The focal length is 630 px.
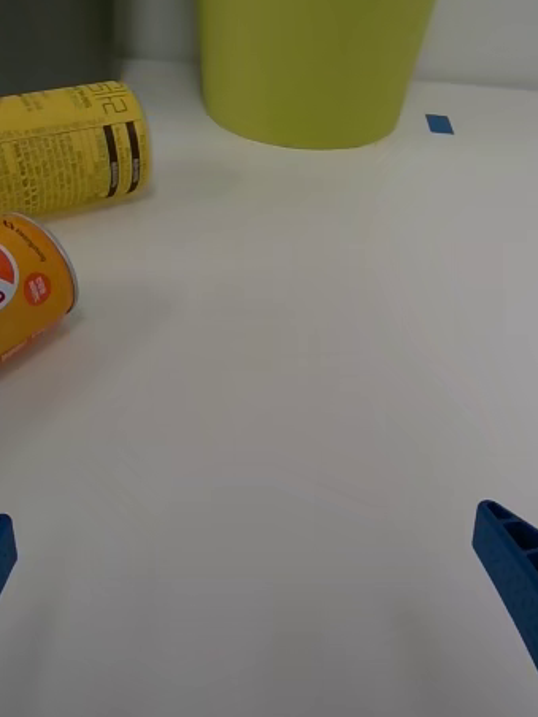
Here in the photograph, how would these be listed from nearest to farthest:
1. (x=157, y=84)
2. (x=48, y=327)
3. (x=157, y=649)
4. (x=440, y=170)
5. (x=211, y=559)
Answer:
(x=157, y=649) < (x=211, y=559) < (x=48, y=327) < (x=440, y=170) < (x=157, y=84)

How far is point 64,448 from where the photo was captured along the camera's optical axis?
237 mm

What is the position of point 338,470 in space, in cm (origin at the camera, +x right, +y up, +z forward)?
(2.7, -4.3, 24.2)

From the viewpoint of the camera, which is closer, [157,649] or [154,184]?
[157,649]

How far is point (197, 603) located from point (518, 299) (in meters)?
0.23

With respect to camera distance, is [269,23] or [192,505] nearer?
[192,505]

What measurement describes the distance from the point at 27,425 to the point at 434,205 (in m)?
0.29

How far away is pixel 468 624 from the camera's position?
0.20 m

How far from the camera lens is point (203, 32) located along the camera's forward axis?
43.6 centimetres

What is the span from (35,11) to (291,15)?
17.0 cm

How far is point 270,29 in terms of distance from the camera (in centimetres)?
39.1

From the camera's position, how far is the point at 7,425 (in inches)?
9.55

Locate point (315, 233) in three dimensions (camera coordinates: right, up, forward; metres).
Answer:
(0.027, 0.073, 0.365)

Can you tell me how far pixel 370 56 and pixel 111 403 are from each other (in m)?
0.30

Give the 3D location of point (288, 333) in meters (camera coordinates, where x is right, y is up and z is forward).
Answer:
(0.009, 0.012, 0.298)

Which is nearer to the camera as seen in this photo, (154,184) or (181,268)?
(181,268)

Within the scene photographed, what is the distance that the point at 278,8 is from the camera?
38.0 cm

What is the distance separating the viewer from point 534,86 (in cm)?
58.6

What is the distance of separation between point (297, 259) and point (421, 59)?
0.34 metres

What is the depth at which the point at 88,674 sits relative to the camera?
179mm

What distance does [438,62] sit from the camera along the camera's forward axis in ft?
1.88

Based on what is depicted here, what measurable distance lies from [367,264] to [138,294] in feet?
0.42

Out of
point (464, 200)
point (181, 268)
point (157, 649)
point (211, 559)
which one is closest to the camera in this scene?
point (157, 649)
